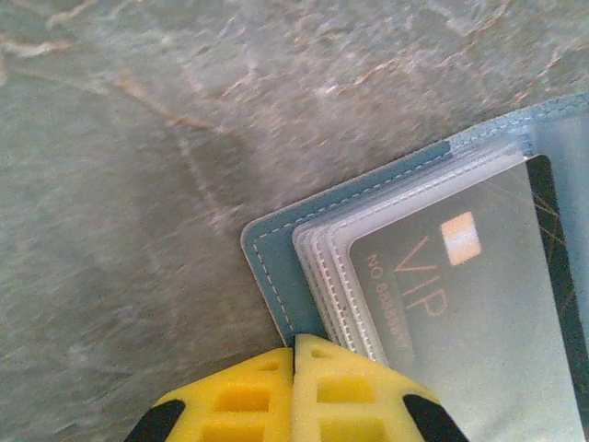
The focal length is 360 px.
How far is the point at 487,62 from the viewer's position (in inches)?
3.79

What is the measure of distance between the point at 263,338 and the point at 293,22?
3.01 inches

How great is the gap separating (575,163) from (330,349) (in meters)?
0.082

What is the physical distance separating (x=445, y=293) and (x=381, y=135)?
4.2 centimetres

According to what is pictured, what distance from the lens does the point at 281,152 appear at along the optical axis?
0.086m

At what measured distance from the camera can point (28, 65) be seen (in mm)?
71

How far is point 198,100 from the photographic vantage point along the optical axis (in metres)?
0.080

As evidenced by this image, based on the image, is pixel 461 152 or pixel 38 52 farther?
pixel 461 152

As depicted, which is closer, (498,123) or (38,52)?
(38,52)

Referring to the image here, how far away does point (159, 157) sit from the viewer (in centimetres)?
8.0

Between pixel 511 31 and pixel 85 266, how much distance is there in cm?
12.2

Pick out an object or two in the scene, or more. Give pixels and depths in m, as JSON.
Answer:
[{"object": "black credit card", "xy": [479, 295], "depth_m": 0.091}]

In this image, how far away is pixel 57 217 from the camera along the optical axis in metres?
0.076

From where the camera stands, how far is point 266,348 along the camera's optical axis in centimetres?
9.3

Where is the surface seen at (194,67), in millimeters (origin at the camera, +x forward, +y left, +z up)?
(78, 21, 34)

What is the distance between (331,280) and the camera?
0.263ft

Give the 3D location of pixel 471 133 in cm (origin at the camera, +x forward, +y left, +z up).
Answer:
(9.7, -4.9, 2.4)
